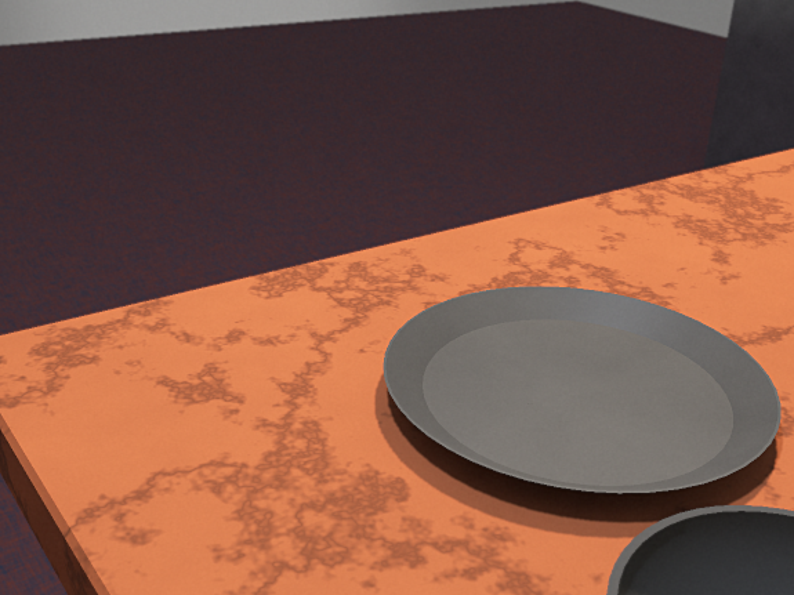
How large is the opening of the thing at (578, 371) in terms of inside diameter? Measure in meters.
0.14 m
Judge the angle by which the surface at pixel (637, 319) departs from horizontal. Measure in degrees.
32 degrees
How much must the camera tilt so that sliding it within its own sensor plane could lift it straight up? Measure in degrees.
26 degrees
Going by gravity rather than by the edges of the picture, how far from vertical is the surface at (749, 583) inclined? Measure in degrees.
42 degrees
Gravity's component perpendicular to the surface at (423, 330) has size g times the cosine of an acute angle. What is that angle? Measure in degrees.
32 degrees
